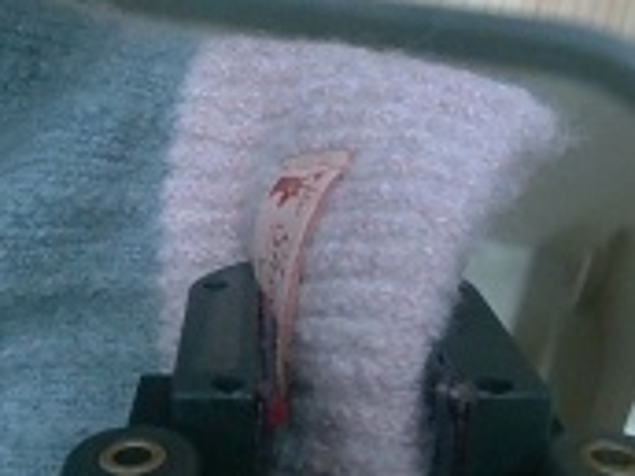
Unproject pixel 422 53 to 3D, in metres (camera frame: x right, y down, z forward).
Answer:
(0.021, -0.038, 0.171)

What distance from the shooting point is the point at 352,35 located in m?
0.17

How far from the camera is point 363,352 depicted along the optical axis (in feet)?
0.29

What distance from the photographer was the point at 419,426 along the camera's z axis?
87 millimetres

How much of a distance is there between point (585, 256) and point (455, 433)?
150 millimetres

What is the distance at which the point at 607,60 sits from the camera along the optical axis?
0.522 feet

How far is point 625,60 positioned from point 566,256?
0.07 m

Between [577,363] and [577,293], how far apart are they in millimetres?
19

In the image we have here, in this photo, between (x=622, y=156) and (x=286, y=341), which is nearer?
(x=286, y=341)

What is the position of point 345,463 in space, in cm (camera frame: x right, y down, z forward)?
(0.3, 2.4, 8.6)

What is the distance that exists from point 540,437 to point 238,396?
0.096 feet

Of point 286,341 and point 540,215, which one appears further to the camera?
point 540,215

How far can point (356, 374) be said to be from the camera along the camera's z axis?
89 mm

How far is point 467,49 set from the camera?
0.17 meters

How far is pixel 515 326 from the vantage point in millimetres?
221

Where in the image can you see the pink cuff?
[352,234]

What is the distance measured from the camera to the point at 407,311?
91 mm
